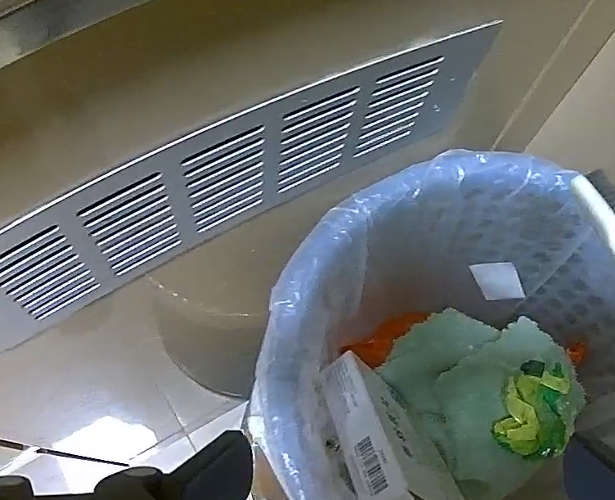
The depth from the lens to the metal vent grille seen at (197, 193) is 0.226 m.
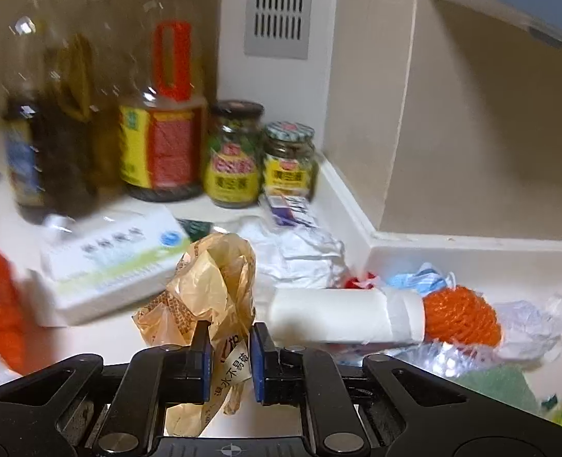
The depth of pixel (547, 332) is 0.236 m.
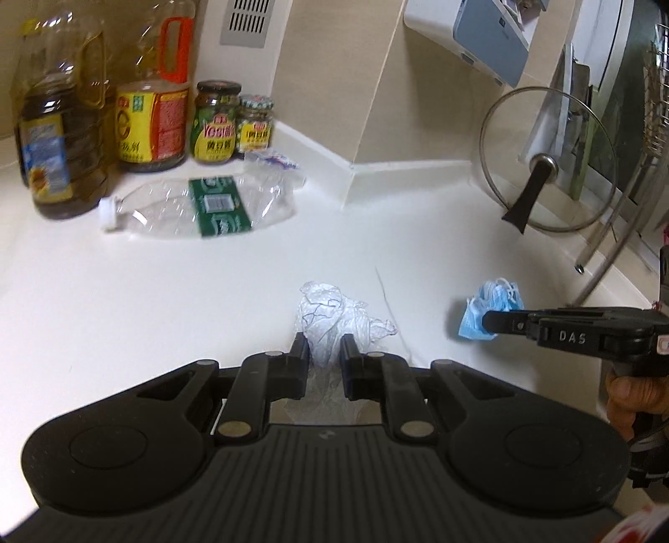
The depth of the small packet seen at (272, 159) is 0.412 m.
